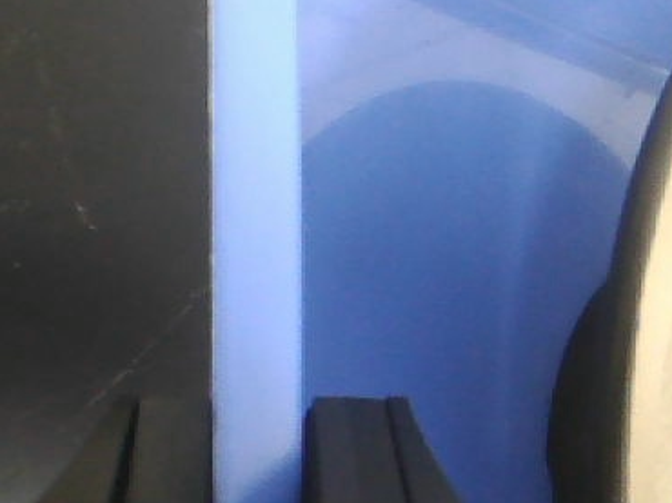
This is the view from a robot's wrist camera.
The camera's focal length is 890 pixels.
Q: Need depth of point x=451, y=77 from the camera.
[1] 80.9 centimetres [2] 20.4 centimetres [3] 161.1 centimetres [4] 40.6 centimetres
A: 2
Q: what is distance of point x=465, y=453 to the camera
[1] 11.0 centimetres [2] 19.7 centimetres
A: 2
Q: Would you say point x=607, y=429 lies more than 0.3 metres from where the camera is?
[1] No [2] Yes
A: 1
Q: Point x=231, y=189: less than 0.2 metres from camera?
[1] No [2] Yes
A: 2
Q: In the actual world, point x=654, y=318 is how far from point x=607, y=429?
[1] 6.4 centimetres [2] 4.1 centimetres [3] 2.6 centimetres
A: 2
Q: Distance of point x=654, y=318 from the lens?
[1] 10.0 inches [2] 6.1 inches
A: 2
